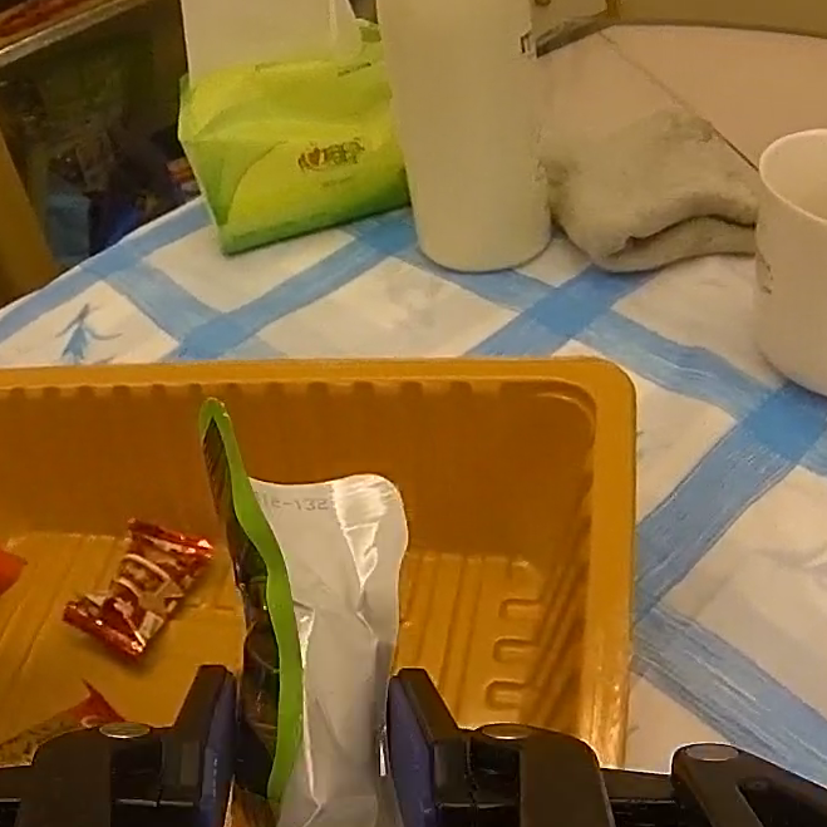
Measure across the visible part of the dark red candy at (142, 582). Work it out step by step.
Real size ~ 4.9 cm
Opposite edges: (98, 639), (181, 533)
Size in pixels = sqrt((181 - 98)**2 + (639 - 533)**2) = 135 px
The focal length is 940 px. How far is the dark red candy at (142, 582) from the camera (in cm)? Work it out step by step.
Depth = focal length * real size / size in pixels = 940 * 4.9 / 135 = 34.1 cm
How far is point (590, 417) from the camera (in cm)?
27.0
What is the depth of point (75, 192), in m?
1.077
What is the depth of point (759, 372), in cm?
35.3
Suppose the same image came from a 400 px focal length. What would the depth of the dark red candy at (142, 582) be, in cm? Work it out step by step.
Depth = focal length * real size / size in pixels = 400 * 4.9 / 135 = 14.5 cm
